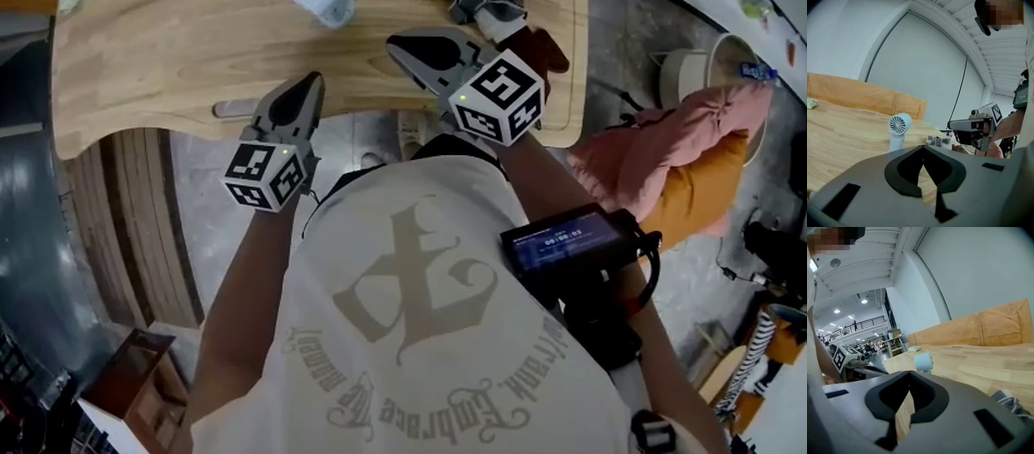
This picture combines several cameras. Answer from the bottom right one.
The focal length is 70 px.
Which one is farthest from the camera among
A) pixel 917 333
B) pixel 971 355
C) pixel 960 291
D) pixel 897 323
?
pixel 897 323

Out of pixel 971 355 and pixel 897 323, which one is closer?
pixel 971 355

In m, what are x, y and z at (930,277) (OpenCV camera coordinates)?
(0.186, -0.979, 0.856)

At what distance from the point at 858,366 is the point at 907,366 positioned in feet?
1.474

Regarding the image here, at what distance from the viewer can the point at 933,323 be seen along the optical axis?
98.1 cm

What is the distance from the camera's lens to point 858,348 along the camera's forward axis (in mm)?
4129

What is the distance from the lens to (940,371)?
15.07 inches

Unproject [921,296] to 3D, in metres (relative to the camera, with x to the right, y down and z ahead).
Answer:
(0.033, -0.681, 0.979)

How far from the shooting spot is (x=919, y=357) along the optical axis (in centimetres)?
22.4

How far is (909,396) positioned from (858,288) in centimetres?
255.6

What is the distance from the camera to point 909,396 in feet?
0.831

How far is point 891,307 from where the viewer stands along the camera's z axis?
2788 mm

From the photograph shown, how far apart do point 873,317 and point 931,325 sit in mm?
6121

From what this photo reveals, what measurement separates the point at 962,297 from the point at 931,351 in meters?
0.752

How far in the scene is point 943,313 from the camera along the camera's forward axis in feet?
2.990

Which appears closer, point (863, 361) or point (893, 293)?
point (863, 361)

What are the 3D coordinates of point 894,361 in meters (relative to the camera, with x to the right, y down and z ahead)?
(-0.299, 0.259, 0.757)

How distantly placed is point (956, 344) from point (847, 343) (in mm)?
7113

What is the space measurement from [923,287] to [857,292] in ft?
6.304

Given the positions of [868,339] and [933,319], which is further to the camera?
[868,339]

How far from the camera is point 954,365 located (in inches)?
15.42

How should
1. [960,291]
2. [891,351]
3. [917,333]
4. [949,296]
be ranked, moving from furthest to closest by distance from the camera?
[891,351] > [917,333] > [949,296] > [960,291]

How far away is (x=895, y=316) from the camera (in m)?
2.637
